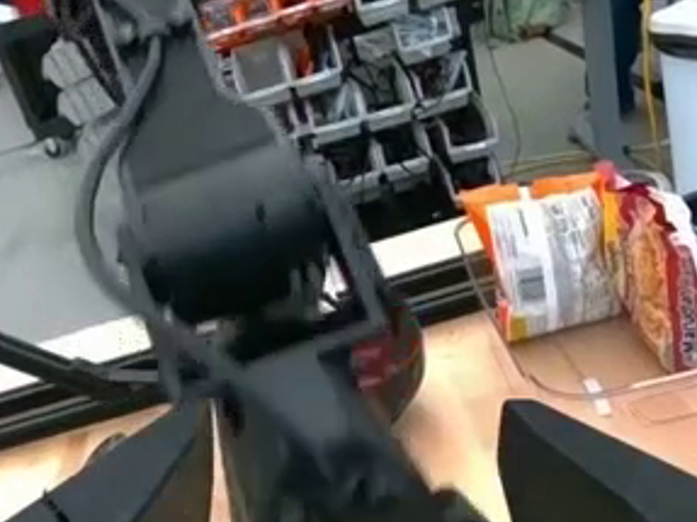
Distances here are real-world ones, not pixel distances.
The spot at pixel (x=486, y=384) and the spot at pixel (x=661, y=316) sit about 141 millimeters from each other.
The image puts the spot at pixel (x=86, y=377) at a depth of 694 millimeters.
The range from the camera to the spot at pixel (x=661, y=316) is 572 millimeters.
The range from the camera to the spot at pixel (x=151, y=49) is 306 millimeters.
